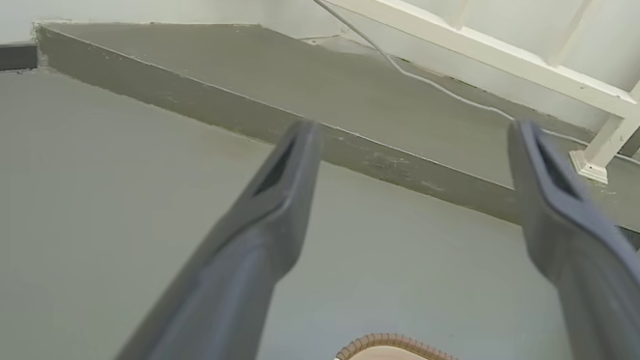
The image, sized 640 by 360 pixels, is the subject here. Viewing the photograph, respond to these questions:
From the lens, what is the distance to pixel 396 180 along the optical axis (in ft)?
2.691

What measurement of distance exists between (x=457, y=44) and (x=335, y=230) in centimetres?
36.9

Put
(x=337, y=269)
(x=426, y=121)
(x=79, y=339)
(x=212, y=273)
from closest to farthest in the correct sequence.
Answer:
(x=212, y=273), (x=79, y=339), (x=337, y=269), (x=426, y=121)

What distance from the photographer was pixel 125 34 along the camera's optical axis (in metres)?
0.791

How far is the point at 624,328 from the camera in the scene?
0.194ft

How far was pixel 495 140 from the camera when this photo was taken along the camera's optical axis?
88.7cm

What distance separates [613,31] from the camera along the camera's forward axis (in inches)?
35.95

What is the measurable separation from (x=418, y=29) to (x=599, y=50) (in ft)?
1.653

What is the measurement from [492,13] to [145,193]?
0.737 m

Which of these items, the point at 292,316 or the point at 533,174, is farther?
the point at 292,316

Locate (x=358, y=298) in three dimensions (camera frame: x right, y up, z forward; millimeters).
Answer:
(53, -157, 658)

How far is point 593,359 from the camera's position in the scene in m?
0.063

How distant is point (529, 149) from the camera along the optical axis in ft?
0.282

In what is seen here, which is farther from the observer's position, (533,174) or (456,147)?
(456,147)

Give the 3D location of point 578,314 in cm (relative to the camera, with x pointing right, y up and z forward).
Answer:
(3.8, -2.0, 6.7)

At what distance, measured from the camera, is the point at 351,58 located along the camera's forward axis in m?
0.951

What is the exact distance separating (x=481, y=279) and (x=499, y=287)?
0.032m

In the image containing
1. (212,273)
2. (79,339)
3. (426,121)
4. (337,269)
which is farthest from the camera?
(426,121)

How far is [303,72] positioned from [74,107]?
1.188 feet

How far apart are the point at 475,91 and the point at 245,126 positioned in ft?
1.753

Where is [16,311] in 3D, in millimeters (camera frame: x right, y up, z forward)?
(-305, -131, 542)

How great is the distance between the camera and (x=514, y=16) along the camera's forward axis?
918 millimetres

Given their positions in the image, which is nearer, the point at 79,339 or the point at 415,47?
the point at 79,339
